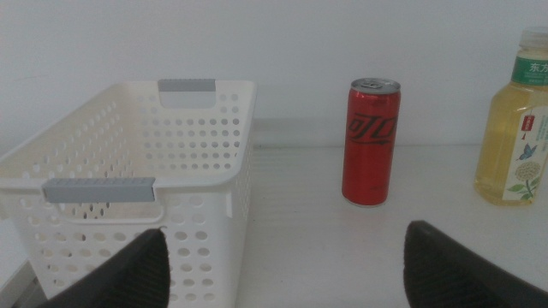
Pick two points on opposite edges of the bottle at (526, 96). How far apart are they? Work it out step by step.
Physical span ≈ 20.7 cm
Endpoints: (502, 204), (542, 27)
Span in the image = √((542 - 502)² + (204 - 27)²) = 181 px
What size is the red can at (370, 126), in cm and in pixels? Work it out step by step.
Physical span ≈ 14.9 cm
Endpoints: (362, 204), (376, 79)
Span in the image = √((376 - 362)² + (204 - 79)²) = 126 px
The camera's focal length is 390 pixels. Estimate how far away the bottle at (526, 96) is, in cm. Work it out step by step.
Distance = focal length × physical span / span in the image = 390 × 20.7 / 181 = 44.6 cm
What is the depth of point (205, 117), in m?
0.50
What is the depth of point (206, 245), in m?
0.29
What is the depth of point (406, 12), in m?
0.55
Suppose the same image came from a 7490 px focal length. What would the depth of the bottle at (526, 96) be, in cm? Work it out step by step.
Distance = focal length × physical span / span in the image = 7490 × 20.7 / 181 = 856.6 cm
